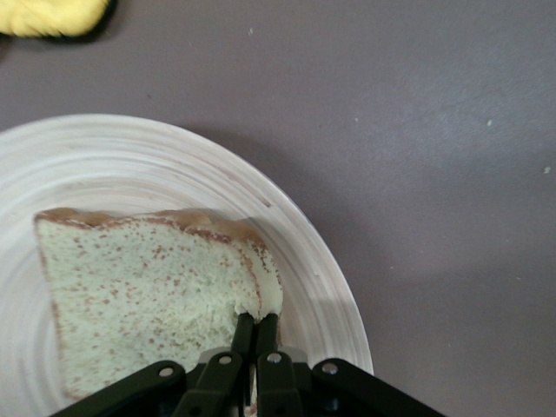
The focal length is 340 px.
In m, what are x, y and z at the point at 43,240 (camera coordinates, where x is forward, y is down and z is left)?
(0.170, 0.015, 0.121)

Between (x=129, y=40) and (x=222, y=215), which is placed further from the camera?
(x=129, y=40)

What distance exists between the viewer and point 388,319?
0.205 m

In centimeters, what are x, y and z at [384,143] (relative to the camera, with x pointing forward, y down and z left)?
(20.0, -3.9, -6.2)

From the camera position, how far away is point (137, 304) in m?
0.168

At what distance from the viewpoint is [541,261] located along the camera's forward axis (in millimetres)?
193

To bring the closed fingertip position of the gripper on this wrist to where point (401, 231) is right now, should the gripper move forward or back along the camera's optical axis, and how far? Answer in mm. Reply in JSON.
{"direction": "forward", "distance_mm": 37}

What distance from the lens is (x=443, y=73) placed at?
0.637 ft

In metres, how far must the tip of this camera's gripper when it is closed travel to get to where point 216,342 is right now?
0.020

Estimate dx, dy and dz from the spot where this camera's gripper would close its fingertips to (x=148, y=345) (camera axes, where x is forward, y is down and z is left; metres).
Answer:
(0.006, 0.009, 0.056)

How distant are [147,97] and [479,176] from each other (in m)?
0.211

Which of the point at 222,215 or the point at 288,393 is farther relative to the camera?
the point at 222,215

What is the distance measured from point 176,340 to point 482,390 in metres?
0.182

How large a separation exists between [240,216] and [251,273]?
1.46 inches

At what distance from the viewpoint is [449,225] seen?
0.649 feet

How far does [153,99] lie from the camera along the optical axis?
0.709ft

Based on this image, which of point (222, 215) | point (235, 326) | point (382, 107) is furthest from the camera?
point (382, 107)

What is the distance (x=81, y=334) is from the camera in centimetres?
17.9

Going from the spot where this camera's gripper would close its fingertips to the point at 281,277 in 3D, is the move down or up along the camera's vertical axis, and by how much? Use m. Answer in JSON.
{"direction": "up", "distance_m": 0.024}

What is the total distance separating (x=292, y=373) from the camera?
0.109m

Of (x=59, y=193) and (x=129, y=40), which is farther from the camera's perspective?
(x=129, y=40)

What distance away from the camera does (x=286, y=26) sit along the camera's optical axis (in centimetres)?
20.4

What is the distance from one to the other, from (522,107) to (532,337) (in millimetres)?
134

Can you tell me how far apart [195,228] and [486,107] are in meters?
0.176

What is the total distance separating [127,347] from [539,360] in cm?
23.3

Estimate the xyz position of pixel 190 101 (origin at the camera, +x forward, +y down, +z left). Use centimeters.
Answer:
(21.3, -6.9, 5.7)

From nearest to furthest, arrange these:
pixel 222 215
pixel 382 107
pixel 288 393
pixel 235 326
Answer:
pixel 288 393 < pixel 235 326 < pixel 222 215 < pixel 382 107
